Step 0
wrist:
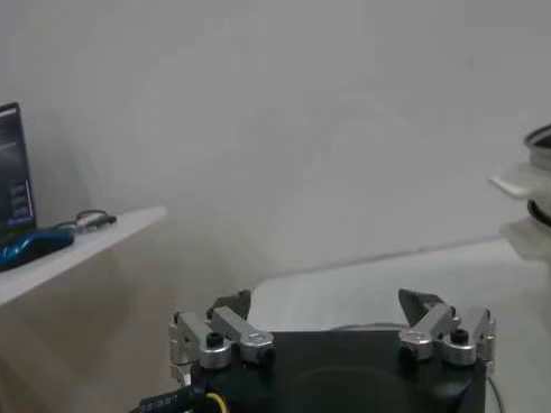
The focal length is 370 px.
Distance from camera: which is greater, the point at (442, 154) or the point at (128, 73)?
It would be the point at (128, 73).
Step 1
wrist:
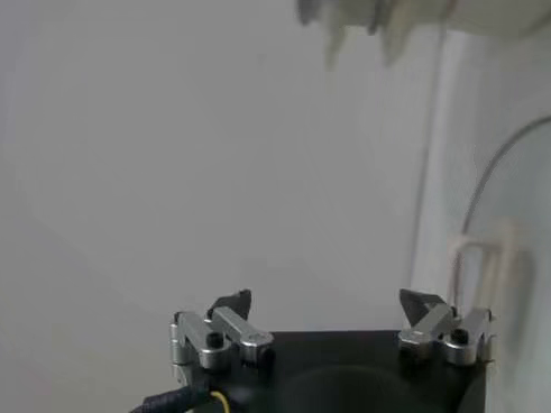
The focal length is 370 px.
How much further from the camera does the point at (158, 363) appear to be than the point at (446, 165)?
Around 23.7 cm deeper.
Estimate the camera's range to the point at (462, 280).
Close to 41.3 cm.
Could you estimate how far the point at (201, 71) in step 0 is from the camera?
Approximately 71.2 cm.
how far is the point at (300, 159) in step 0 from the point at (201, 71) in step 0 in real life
It's about 25.0 cm.
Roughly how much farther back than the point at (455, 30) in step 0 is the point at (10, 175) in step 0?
About 15.8 cm further away.
